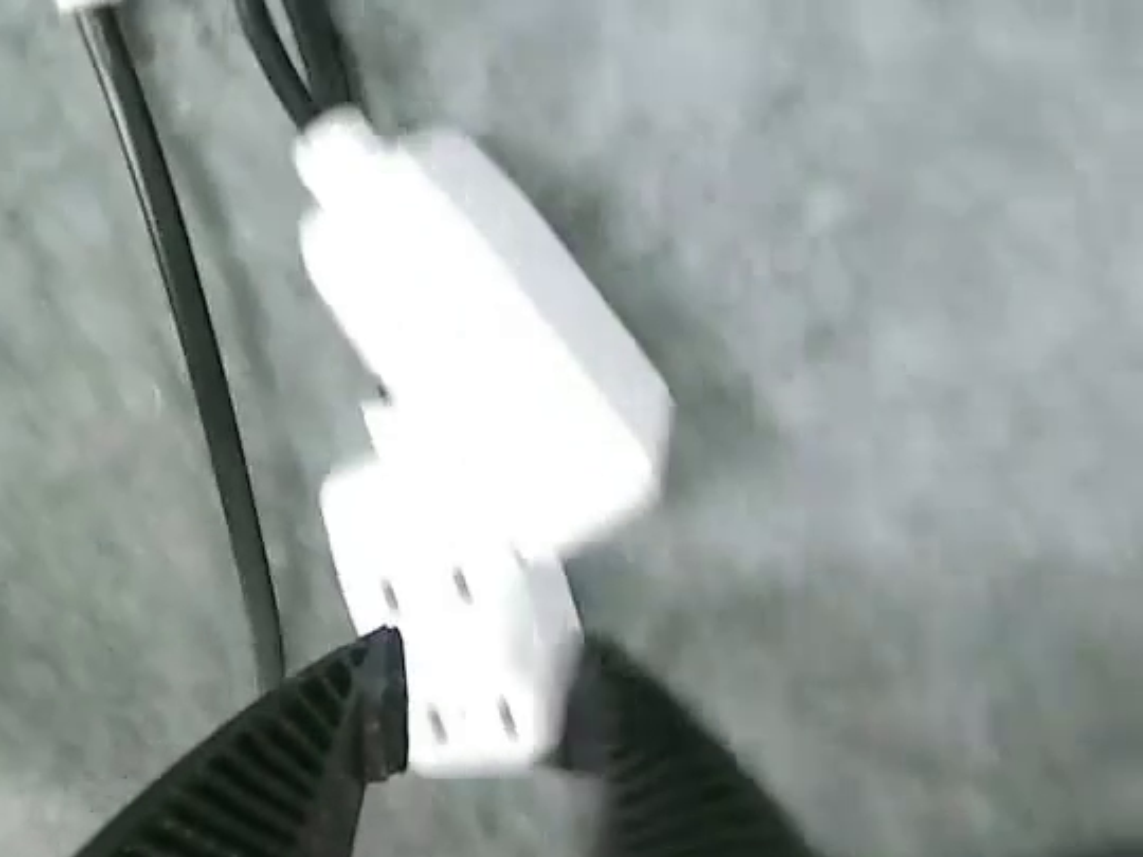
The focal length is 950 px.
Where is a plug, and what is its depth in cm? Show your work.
Position in the image: (519, 381)
Opposite edges: (384, 382), (566, 252)
Span in the image = √((566 − 384)² + (382 − 252)²) = 224 px
True span ≈ 2.9 cm
Distance from the camera = focal length × true span ÷ span in the image = 950 × 2.9 ÷ 224 = 12.3 cm
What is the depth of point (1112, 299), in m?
0.118
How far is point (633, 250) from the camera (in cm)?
13.0
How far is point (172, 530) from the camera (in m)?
0.175
